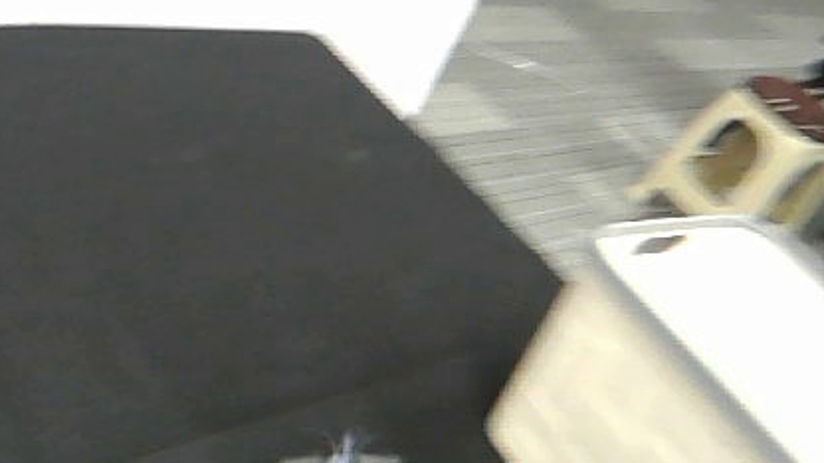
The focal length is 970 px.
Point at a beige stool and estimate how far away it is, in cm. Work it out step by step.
Location: (763, 153)
Edges: (693, 120), (805, 223)
Size in the image = sqrt((805 - 693)^2 + (223 - 120)^2) = 152 px
True size ≈ 49.4 cm
Distance from the camera = focal length * true size / size in the image = 970 * 49.4 / 152 = 315.2 cm
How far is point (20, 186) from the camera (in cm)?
84.0
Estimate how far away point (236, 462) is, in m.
0.712
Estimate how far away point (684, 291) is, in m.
0.899
